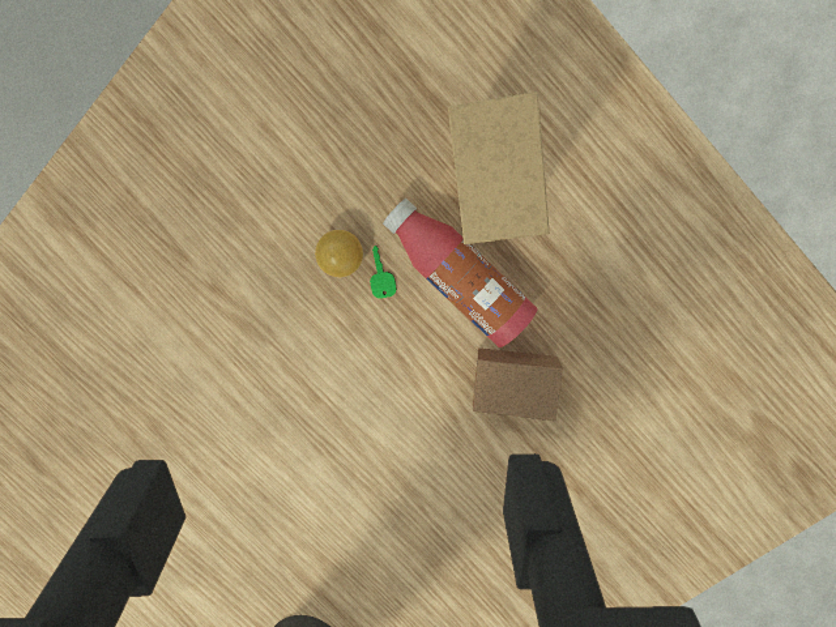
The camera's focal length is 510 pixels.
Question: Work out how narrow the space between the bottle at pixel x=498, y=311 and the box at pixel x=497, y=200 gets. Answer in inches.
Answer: 0.4 inches

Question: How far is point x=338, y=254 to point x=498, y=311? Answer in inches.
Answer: 5.7 inches

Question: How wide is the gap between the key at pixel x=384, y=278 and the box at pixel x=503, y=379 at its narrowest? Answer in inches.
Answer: 3.7 inches

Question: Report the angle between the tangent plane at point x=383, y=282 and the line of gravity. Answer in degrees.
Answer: 90°

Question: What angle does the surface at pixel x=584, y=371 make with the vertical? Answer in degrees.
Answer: 90°

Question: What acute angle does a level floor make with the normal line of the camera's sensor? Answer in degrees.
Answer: 76°

